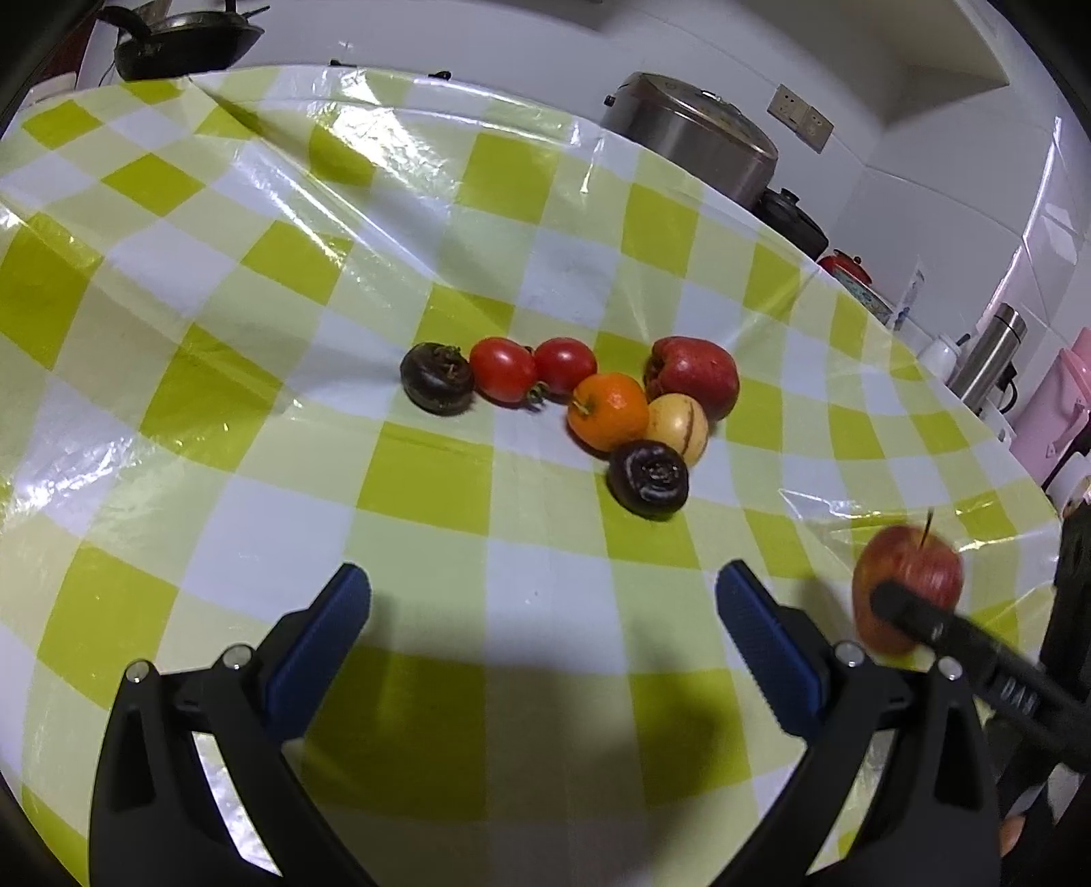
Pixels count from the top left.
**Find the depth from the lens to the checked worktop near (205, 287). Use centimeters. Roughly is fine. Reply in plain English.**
Looking through the camera, the checked worktop near (205, 287) is about 13 cm away.

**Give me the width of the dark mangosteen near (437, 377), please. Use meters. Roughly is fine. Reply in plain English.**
The span of the dark mangosteen near (437, 377) from edge to edge is 0.04 m.

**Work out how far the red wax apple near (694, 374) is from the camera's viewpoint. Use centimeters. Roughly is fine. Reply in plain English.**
The depth of the red wax apple near (694, 374) is 24 cm.

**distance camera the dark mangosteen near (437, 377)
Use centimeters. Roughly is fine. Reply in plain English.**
Along the camera's viewing axis, the dark mangosteen near (437, 377) is 20 cm out.

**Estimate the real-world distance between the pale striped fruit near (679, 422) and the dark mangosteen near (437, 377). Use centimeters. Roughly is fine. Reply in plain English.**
Going straight from the pale striped fruit near (679, 422) to the dark mangosteen near (437, 377) covers 13 cm.

